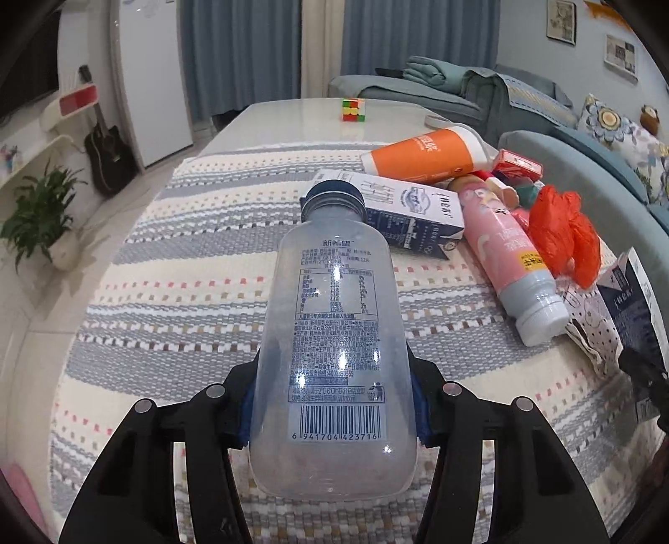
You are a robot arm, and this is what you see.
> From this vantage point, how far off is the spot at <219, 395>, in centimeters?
Looks like 7.1 centimeters.
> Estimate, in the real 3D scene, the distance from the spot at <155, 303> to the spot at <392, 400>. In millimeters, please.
Around 186 millimeters.
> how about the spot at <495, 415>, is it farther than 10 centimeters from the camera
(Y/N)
N
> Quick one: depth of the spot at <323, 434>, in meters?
The depth is 0.063 meters.
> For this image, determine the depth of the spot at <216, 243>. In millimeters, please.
Approximately 216 millimeters.
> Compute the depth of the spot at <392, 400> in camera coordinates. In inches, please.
Looks like 2.8 inches.
